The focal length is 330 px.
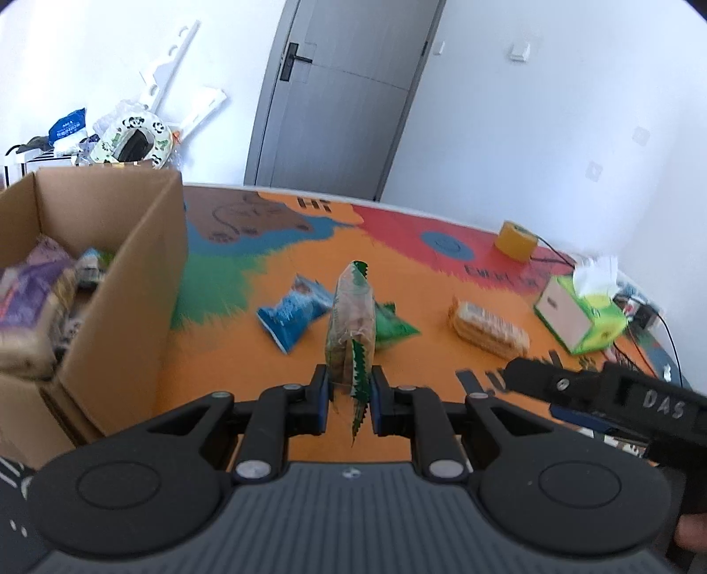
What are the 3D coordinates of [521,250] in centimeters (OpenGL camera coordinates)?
(31.5, 8.3, -54.5)

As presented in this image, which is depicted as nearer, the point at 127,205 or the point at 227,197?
the point at 127,205

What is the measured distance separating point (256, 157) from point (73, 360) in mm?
1858

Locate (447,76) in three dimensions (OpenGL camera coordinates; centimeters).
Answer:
(49.8, 111.7, -135.6)

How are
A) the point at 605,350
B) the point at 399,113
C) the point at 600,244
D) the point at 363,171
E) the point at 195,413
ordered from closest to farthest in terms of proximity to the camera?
the point at 195,413 < the point at 605,350 < the point at 600,244 < the point at 399,113 < the point at 363,171

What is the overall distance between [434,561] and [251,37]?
6.276 feet

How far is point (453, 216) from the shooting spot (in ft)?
4.464

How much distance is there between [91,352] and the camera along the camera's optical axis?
0.088m

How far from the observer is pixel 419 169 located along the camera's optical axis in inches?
64.18

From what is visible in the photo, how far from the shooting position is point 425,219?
0.576m

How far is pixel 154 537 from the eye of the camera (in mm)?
36

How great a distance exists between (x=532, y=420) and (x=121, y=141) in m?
1.700

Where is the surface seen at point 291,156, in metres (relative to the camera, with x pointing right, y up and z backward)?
(-0.337, 0.799, -1.757)

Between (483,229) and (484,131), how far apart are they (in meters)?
0.789

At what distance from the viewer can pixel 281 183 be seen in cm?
184.3

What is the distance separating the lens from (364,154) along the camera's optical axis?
186.7 centimetres

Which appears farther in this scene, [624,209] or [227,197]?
[624,209]

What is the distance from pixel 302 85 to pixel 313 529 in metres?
1.897

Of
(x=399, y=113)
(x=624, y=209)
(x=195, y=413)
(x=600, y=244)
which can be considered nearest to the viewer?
(x=195, y=413)

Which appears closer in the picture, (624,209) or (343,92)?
(624,209)

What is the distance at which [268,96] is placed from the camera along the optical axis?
149.4 cm

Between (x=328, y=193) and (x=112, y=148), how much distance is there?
1295 mm

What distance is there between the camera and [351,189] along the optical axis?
1.991 meters
